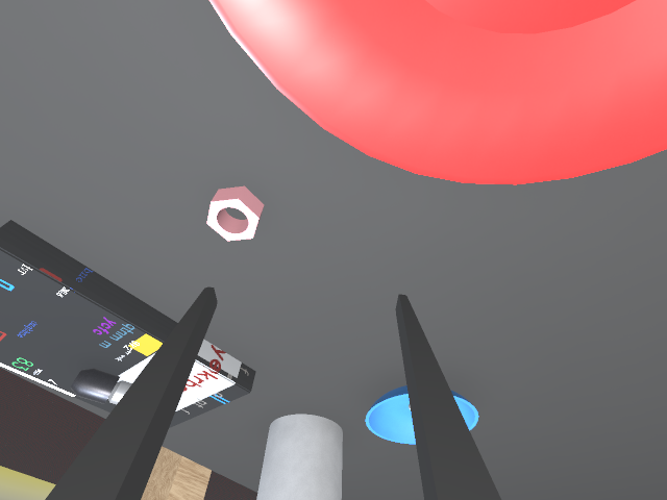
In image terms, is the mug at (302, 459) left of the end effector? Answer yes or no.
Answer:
Yes.
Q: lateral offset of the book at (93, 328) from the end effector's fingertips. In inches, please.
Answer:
Left: 6.2 in.
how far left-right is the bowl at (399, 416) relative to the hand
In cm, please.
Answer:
Right: 7.2 cm.
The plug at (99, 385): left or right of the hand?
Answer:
Left.
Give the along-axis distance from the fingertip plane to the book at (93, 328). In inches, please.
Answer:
~2.4 in.
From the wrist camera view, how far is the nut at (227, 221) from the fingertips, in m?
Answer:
~0.087 m.
